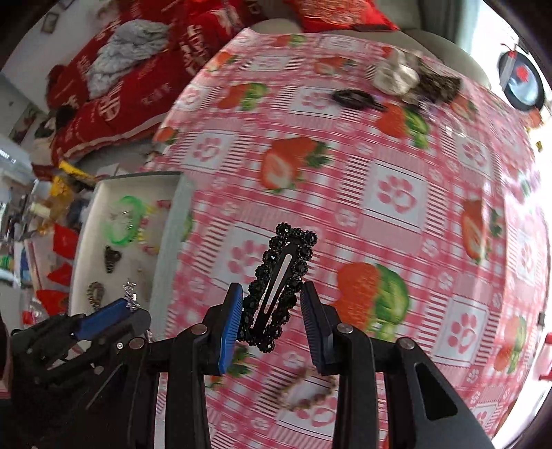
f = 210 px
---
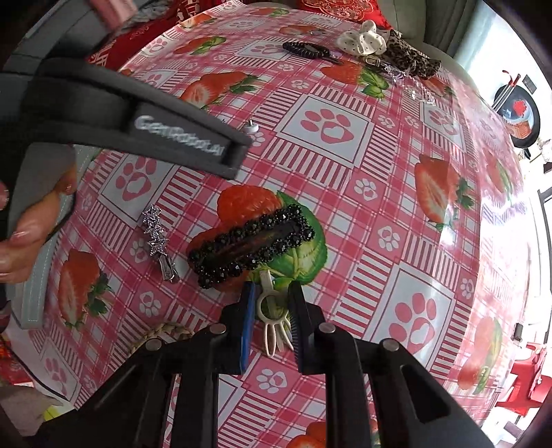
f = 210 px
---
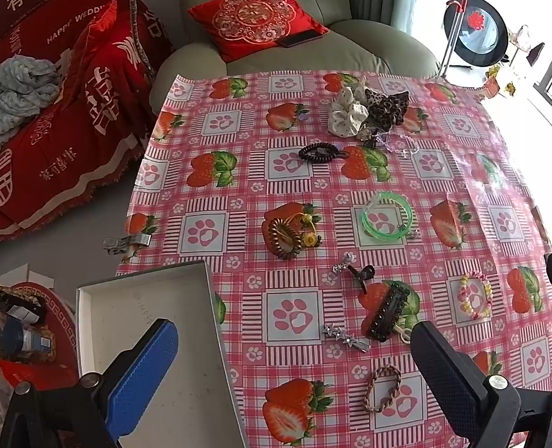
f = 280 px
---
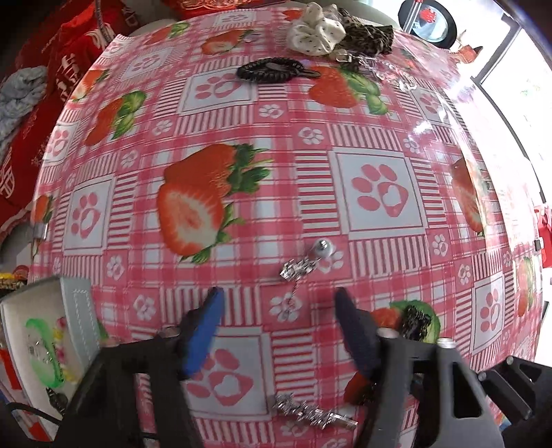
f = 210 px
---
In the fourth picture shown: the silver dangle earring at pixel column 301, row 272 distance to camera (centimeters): 12.8
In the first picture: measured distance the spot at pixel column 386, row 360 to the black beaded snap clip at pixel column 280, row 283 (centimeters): 7.4
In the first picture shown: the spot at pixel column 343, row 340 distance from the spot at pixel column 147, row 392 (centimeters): 7.4
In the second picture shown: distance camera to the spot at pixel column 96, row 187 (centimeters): 15.6
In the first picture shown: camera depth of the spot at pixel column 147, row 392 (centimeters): 4.8
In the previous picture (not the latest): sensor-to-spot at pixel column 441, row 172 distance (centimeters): 41.9
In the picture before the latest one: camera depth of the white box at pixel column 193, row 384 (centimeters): 28.9
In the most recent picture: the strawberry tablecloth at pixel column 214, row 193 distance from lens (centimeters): 13.8
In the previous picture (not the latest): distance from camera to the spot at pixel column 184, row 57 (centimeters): 80.8
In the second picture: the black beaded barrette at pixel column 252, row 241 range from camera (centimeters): 12.9
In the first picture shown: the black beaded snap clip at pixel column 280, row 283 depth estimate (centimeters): 12.2
